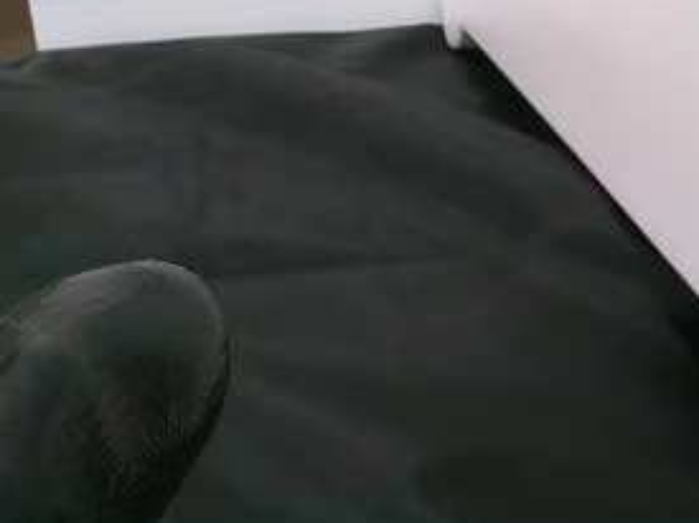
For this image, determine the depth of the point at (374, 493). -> About 25.9 centimeters.
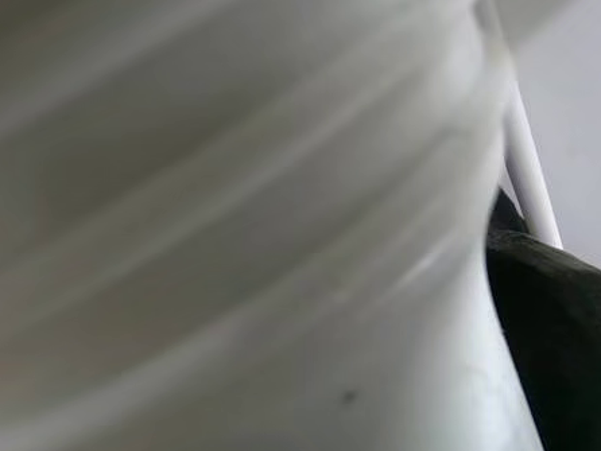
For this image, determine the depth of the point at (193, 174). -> About 10.4 centimeters.
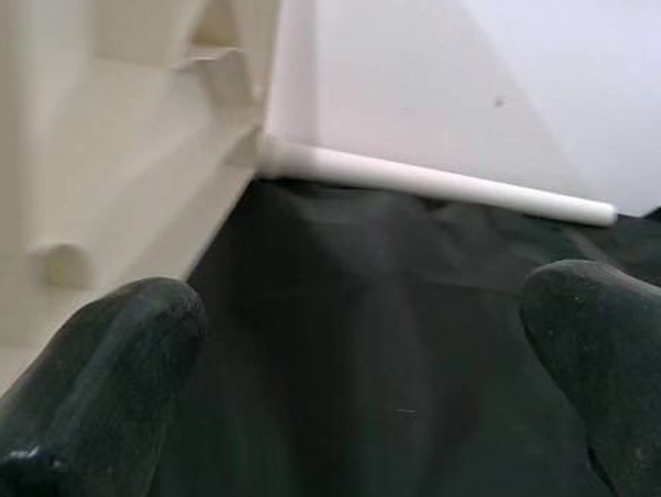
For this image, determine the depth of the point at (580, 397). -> About 8.1 centimeters.
